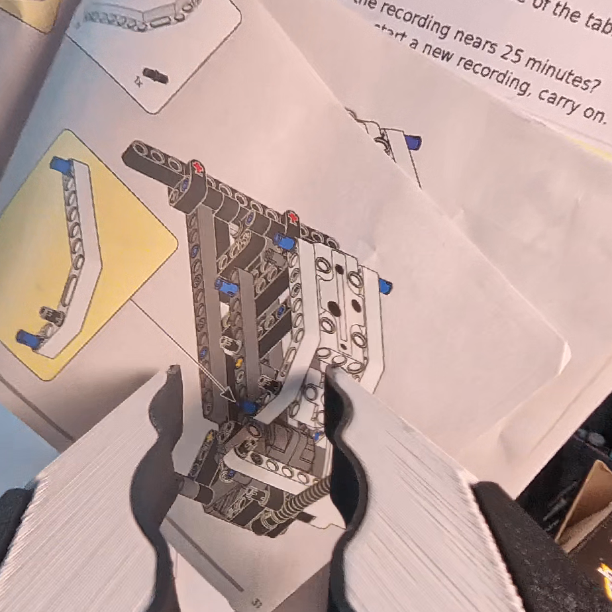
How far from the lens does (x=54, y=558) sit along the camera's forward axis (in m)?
0.069

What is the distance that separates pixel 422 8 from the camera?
167 mm

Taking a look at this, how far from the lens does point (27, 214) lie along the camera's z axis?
0.519 feet

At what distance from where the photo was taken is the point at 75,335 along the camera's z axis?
15.1cm

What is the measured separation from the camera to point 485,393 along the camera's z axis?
0.516 ft

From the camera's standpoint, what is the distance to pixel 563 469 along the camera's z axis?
28.9 centimetres

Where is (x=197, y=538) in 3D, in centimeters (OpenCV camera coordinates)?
(-3.4, 7.3, 15.0)

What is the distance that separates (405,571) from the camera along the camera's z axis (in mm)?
72

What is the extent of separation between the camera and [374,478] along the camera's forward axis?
93 millimetres

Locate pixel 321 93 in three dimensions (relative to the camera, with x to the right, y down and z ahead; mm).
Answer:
(3, -53, 163)

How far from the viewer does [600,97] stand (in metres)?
0.158
